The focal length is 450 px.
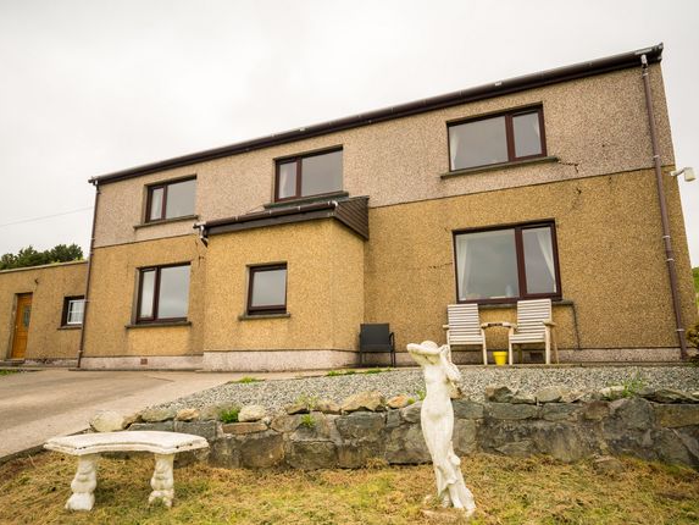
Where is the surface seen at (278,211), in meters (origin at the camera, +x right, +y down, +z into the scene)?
(-1.40, -1.00, 8.76)

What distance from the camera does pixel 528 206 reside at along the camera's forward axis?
8.58 metres

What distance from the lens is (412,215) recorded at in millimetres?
9316

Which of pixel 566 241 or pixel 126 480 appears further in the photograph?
pixel 566 241

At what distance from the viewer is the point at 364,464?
4.11 metres

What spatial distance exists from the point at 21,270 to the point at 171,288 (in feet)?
19.9

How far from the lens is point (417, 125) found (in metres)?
9.70

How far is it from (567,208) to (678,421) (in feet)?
17.0

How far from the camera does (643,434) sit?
3841mm

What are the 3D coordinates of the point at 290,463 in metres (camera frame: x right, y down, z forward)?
(-0.56, 1.89, 4.19)

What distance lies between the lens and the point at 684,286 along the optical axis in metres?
7.33

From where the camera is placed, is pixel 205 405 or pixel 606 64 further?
pixel 606 64

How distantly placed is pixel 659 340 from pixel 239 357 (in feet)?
23.6

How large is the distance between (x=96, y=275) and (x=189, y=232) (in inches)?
125

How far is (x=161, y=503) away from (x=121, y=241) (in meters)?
10.2

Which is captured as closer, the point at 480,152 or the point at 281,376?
the point at 281,376

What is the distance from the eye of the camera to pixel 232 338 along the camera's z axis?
8705mm

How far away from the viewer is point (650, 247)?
25.0 feet

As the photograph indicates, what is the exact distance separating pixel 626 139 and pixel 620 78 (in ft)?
3.86

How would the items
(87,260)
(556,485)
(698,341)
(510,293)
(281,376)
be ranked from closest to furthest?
(556,485) < (698,341) < (281,376) < (510,293) < (87,260)

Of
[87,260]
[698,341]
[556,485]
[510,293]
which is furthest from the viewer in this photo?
[87,260]

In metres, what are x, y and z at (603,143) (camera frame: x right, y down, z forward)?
(4.57, -2.15, 8.25)

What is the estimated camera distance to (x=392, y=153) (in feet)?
32.2
